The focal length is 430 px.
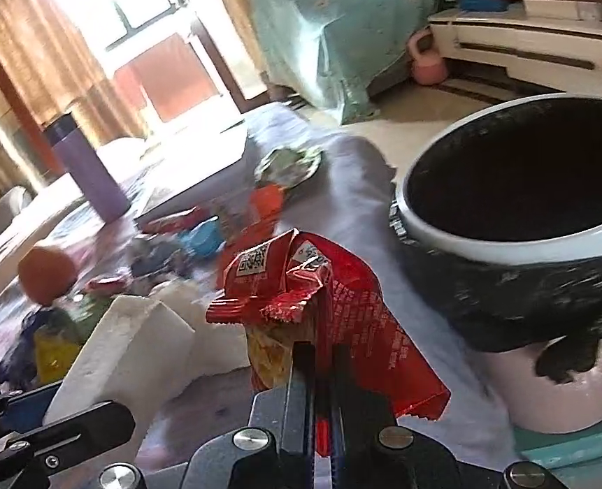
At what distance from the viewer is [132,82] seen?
3385 mm

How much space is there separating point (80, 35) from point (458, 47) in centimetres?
309.2

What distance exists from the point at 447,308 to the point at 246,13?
250.4 cm

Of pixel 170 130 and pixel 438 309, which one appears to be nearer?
pixel 438 309

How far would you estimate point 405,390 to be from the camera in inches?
4.91

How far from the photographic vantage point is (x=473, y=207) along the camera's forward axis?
12.80 inches

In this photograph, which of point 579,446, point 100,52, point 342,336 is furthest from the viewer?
point 100,52

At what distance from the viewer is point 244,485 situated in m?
0.071

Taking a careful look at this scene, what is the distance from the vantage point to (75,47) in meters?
3.049

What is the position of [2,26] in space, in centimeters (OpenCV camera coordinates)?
(-260.0, -187.5, 270.2)

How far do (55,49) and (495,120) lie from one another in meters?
3.857

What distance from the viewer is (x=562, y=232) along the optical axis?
0.328 m

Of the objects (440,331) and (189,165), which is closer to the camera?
(440,331)

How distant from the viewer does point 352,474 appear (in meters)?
0.073

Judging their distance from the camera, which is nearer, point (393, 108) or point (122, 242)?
point (122, 242)

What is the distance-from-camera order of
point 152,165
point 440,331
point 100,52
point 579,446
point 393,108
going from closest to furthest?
point 440,331 → point 579,446 → point 152,165 → point 393,108 → point 100,52

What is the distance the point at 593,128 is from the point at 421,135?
1.258 metres

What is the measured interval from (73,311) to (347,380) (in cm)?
32.3

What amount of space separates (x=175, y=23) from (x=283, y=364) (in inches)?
152.39

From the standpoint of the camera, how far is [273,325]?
0.419ft

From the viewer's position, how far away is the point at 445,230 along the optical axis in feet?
0.972

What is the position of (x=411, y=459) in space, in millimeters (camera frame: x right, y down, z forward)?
(20, 40, 71)

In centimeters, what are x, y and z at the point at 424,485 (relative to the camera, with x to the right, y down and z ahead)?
(2.1, 4.2, 6.4)
